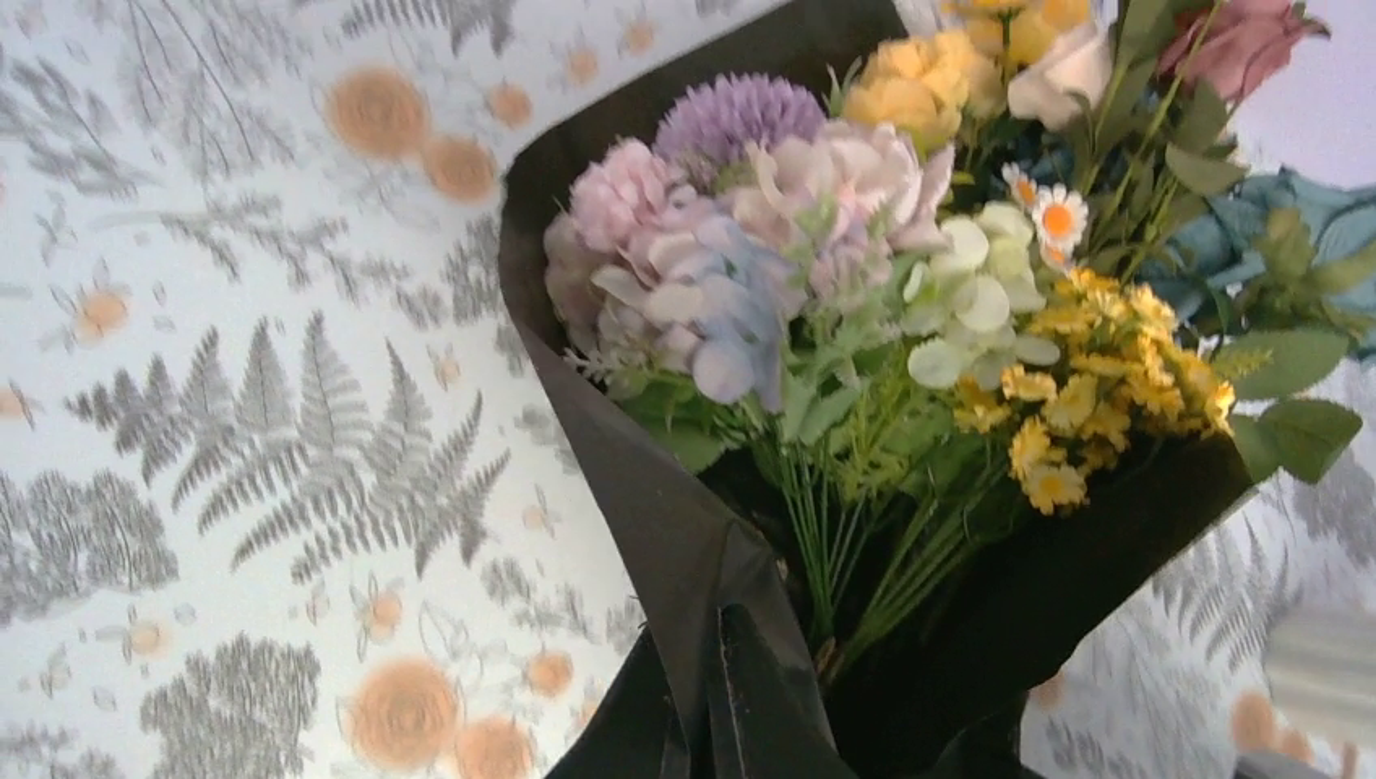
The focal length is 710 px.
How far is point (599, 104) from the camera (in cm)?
32.4
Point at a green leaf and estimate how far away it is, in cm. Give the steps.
Position in the image: (1272, 364)
Opposite edges: (1279, 332), (1282, 397)
Size in pixels = √((1282 − 1279)² + (397 − 332)²) = 65 px
Physical size ≈ 2.6 cm
Distance from the camera = focal length × physical size / size in pixels = 710 × 2.6 / 65 = 28.4 cm
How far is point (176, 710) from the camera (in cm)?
25.2
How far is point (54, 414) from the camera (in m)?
0.250
